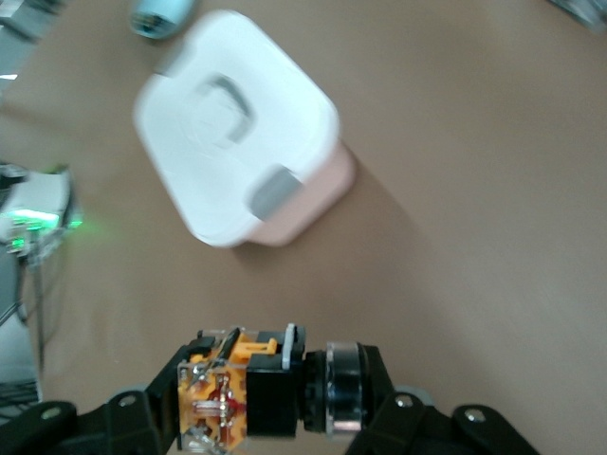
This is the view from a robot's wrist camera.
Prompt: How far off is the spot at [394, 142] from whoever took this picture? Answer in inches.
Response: Roughly 21 inches

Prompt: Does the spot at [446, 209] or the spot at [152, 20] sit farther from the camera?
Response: The spot at [152, 20]

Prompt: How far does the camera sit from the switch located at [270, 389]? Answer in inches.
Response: Roughly 6 inches

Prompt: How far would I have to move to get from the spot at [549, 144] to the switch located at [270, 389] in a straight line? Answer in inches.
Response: Roughly 18 inches

